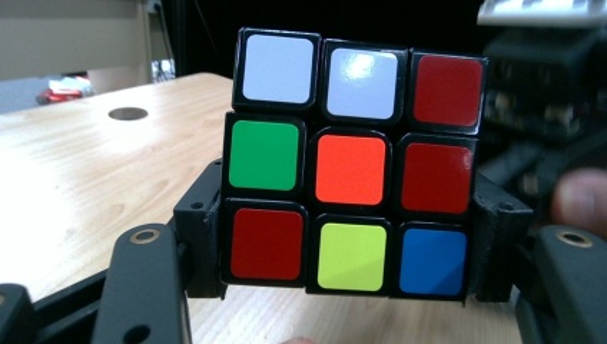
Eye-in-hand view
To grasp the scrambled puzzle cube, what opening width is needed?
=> 6.4 centimetres
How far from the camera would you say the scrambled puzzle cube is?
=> 7.8 centimetres
